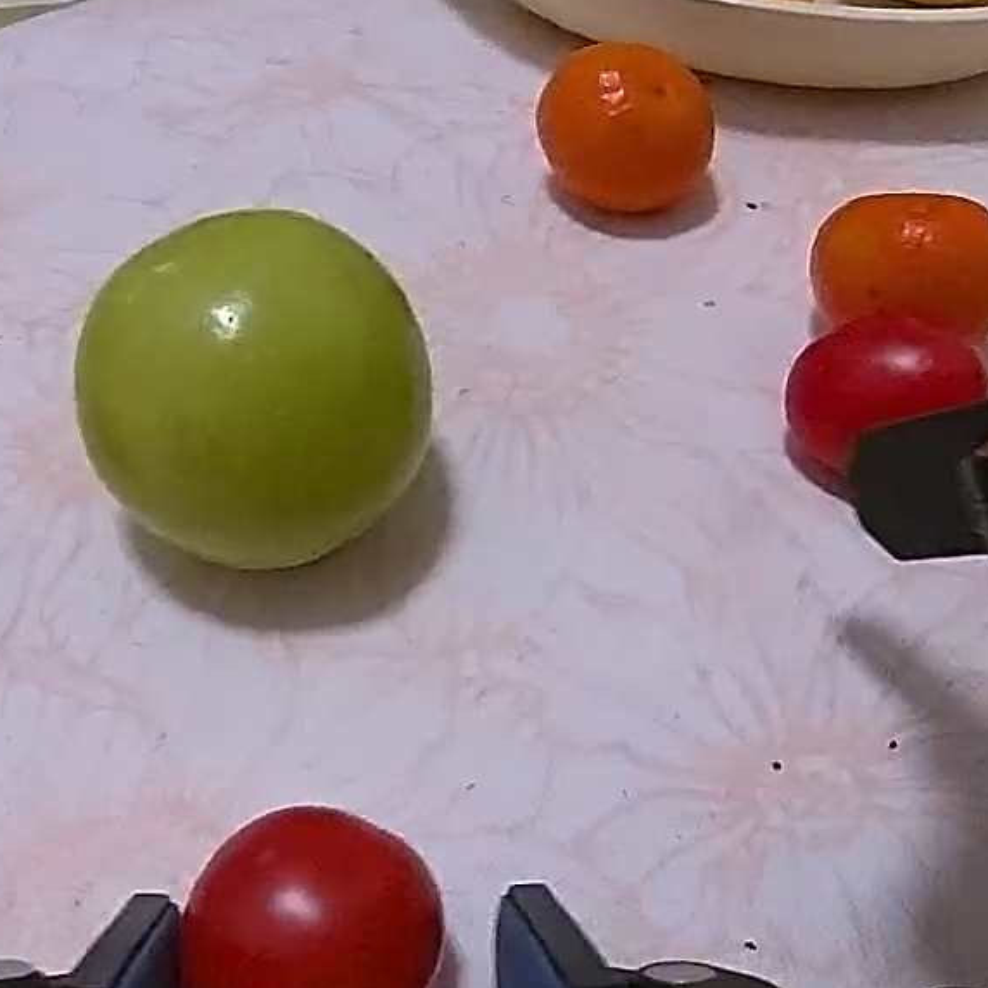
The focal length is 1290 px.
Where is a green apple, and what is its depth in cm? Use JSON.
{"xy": [253, 365], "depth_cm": 17.8}
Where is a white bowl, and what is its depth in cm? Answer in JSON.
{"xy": [847, 37], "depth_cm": 25.0}
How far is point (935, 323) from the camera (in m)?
0.204
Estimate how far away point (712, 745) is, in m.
0.182
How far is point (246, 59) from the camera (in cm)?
31.4
